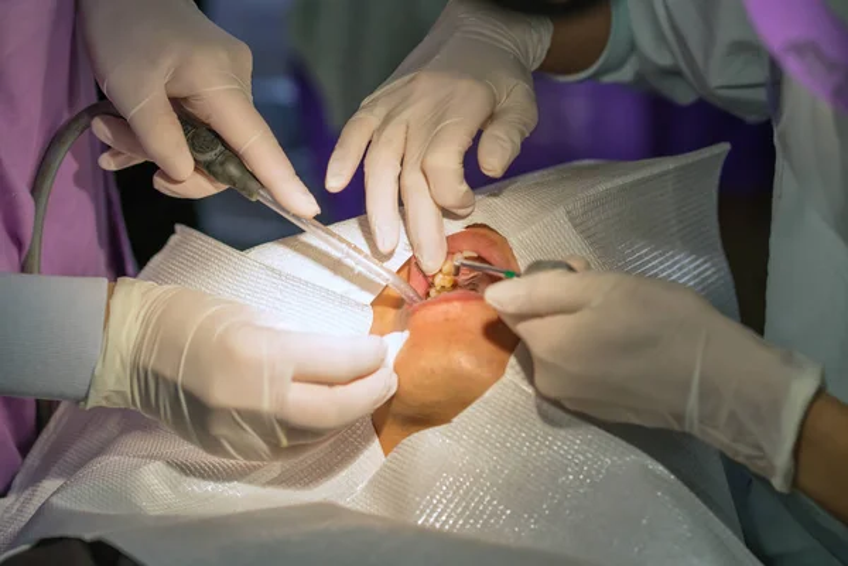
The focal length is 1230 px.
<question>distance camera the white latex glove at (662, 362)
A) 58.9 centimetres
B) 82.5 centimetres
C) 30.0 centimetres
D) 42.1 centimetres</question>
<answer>A)</answer>
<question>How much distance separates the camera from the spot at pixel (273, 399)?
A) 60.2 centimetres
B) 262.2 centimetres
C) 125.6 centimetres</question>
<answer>A)</answer>
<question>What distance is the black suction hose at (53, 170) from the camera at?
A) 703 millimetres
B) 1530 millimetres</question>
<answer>A)</answer>
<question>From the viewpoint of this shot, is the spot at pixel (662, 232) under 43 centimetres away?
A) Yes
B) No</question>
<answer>B)</answer>
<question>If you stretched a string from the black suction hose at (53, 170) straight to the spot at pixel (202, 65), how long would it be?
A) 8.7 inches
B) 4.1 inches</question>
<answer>B)</answer>
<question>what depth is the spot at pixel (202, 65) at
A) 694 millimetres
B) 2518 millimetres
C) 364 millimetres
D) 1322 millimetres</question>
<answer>A)</answer>
